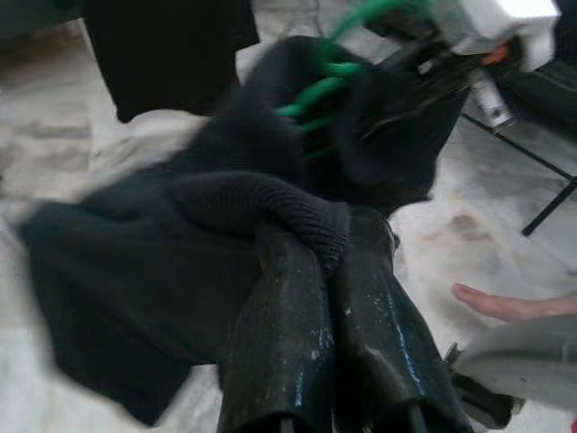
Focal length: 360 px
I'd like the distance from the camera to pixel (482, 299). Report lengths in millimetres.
802 millimetres.
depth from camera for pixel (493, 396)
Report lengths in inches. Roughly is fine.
17 inches.
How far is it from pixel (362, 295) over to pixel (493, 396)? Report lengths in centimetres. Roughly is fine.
47 centimetres.
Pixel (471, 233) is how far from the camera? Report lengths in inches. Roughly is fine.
40 inches.
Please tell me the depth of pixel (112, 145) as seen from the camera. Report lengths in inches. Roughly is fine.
44 inches.
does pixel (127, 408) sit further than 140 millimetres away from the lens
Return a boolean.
True
